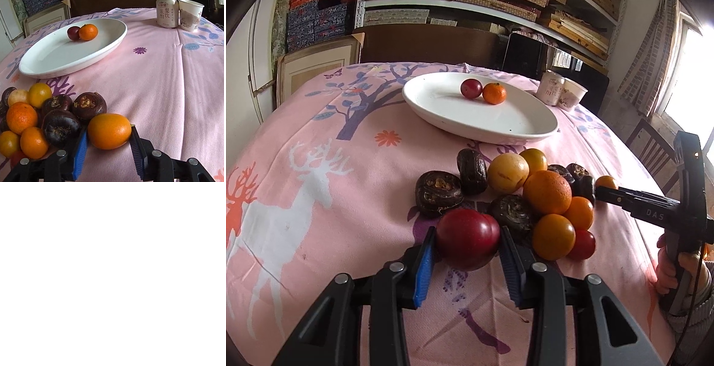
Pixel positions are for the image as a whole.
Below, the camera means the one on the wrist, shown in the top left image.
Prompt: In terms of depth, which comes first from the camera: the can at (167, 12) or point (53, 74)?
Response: Point (53, 74)

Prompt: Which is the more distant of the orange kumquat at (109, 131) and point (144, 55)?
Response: Point (144, 55)

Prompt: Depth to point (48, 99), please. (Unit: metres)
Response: About 0.156 metres

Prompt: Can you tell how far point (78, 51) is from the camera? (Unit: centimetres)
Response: About 25.8 centimetres

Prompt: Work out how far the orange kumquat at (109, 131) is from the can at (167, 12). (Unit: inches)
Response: About 12.8 inches

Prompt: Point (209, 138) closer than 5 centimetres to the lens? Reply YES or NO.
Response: NO

